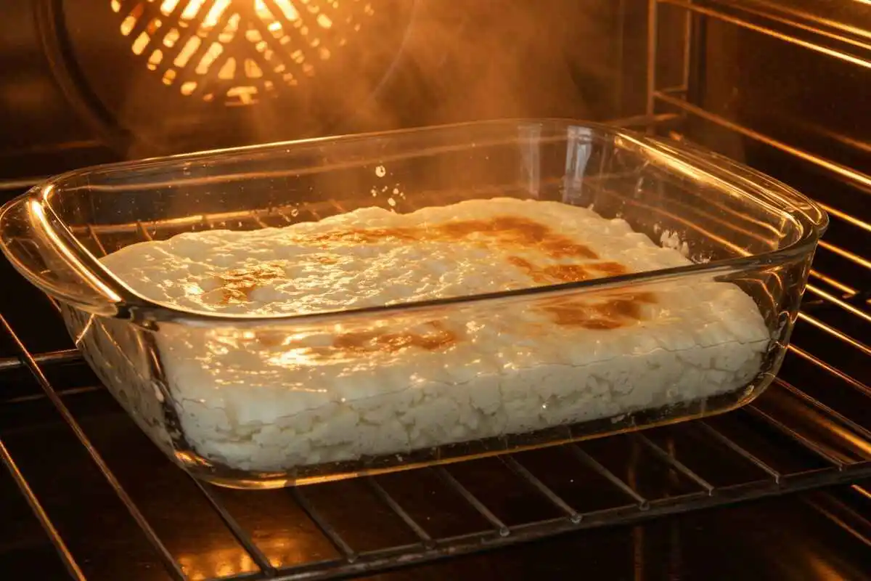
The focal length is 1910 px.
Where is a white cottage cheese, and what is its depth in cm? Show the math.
Pixel: (432, 345)
Edges: (160, 340), (761, 319)
Apparent size = sqrt((761 - 160)^2 + (340 - 319)^2) = 601 px
Real size ≈ 25.0 cm
Depth = focal length * real size / apparent size = 1910 * 25.0 / 601 = 79.5 cm
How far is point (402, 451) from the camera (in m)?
0.771
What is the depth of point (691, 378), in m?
0.807
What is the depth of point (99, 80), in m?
0.957
